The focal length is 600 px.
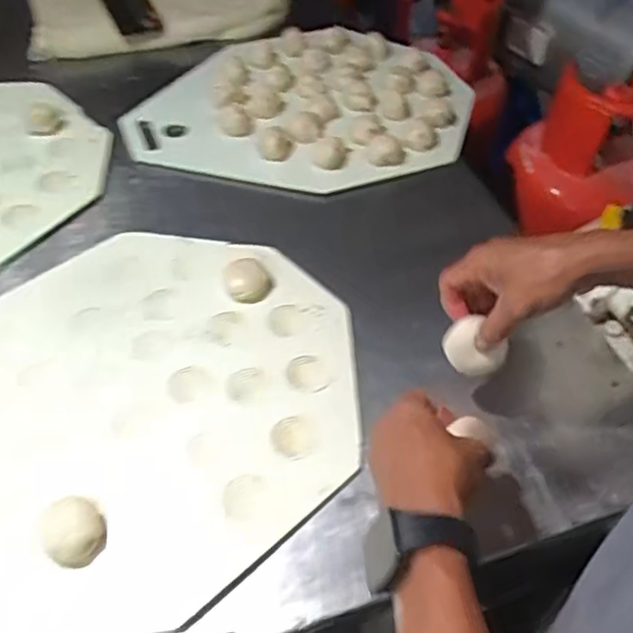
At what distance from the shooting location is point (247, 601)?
0.465m

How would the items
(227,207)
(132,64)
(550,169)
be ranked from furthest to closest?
(550,169), (132,64), (227,207)

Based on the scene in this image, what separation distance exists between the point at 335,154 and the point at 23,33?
0.553m

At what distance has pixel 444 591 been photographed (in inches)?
12.04

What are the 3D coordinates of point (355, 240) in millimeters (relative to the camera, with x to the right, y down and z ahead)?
(47, -92, 726)

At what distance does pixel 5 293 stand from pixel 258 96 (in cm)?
43.9

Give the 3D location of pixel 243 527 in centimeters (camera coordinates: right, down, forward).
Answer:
(-6.1, 17.6, 50.3)

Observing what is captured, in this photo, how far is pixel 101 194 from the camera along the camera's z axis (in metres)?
0.739

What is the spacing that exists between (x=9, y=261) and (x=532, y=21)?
110.7 cm

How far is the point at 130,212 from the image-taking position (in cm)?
73.2

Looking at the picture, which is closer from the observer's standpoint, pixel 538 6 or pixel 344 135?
pixel 344 135

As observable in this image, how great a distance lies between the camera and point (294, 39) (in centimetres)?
94.8

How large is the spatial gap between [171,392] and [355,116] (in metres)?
0.471

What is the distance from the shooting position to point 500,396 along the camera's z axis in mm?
637

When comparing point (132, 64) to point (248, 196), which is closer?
point (248, 196)

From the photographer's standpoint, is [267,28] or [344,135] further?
[267,28]

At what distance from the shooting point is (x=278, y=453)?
541 mm

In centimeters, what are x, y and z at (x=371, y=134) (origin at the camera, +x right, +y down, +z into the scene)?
(7.4, -24.7, 81.9)

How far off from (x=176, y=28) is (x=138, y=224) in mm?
351

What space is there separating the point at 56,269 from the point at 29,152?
20.0 centimetres

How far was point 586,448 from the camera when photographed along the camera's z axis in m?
0.553

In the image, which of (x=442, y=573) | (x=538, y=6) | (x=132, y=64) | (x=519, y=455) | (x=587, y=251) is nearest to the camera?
(x=442, y=573)

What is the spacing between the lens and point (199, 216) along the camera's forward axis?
28.93 inches
